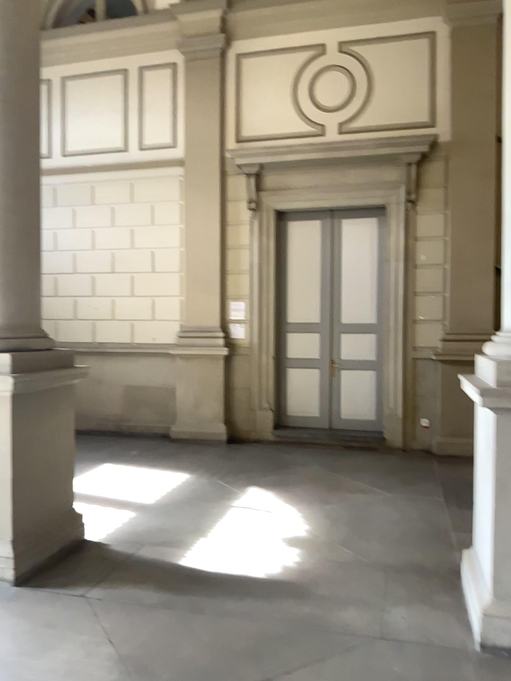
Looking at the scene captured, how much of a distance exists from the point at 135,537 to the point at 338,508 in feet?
5.73

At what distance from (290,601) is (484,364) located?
1790 mm

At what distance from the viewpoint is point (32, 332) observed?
3934mm

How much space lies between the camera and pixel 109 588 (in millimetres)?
3510

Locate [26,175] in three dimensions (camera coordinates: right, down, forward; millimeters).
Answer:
(-1555, -1075, 3875)

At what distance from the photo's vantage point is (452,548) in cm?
411

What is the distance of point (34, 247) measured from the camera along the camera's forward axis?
3.92 m

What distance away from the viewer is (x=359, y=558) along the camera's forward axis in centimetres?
396

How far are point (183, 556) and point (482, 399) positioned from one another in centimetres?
234

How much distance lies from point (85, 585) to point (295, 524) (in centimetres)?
175

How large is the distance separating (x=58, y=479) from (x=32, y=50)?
9.88 ft

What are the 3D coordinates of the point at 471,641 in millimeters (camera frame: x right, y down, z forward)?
(1114, 1585, 2920)

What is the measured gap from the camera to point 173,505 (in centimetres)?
498

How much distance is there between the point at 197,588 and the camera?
3506mm

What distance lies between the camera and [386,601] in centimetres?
336

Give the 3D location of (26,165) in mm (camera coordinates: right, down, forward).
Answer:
(-1557, -1149, 3879)

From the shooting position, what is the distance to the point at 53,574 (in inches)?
145
